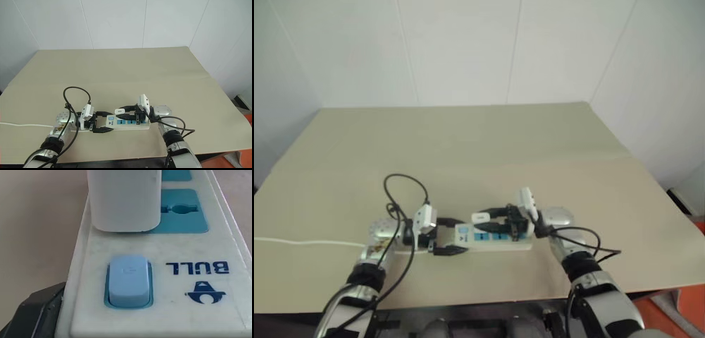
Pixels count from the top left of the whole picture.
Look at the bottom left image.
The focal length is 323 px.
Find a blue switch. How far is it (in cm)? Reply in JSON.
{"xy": [127, 282], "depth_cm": 8.4}
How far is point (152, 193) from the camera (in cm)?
9.8
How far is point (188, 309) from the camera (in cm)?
8.1
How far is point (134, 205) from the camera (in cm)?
9.9
